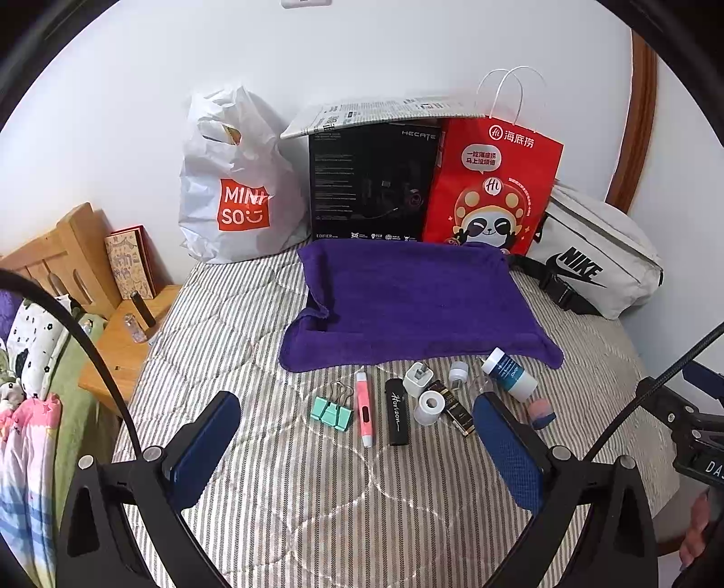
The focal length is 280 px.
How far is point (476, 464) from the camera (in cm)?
25.0
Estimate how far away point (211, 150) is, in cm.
27.8
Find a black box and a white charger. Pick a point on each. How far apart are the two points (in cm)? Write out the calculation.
Black box: pixel (371, 181), depth ≈ 42.7 cm
White charger: pixel (419, 376), depth ≈ 29.8 cm
Offset in the image plane ≈ 29.3 cm
Depth offset = 42.7 - 29.8 = 12.9 cm
Total distance = √(offset in the image plane² + depth offset²) = √(29.3² + 12.9²) = 32.0 cm
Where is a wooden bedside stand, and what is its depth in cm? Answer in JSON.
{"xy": [122, 335], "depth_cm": 54.3}
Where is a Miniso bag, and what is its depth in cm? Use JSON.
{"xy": [235, 190], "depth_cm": 36.3}
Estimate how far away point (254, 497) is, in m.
0.22
